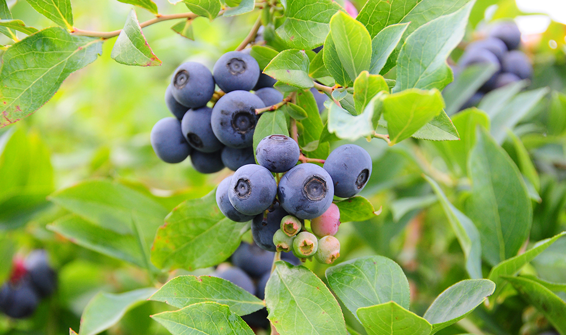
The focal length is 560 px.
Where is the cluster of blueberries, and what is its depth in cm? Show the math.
Pixel: (294, 196)
Edges: (221, 208), (366, 182)
Size in the image = √((366 − 221)² + (208 − 182)²) = 147 px
Physical size ≈ 4.1 cm
Distance from the camera = focal length × physical size ÷ size in the image = 560 × 4.1 ÷ 147 = 15.6 cm
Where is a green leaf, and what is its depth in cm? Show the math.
Pixel: (497, 201)
Edges: (483, 129), (507, 257)
Size in the image = √((507 − 483)² + (257 − 129)²) = 130 px
Physical size ≈ 5.2 cm
Distance from the camera = focal length × physical size ÷ size in the image = 560 × 5.2 ÷ 130 = 22.4 cm
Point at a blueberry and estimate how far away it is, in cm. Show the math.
Pixel: (236, 118)
Edges: (228, 146), (243, 90)
Size in the image = √((243 − 228)² + (146 − 90)²) = 58 px
Physical size ≈ 1.7 cm
Distance from the camera = focal length × physical size ÷ size in the image = 560 × 1.7 ÷ 58 = 16.4 cm
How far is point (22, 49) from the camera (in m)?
0.165
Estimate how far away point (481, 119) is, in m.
0.238
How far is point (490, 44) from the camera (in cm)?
29.7
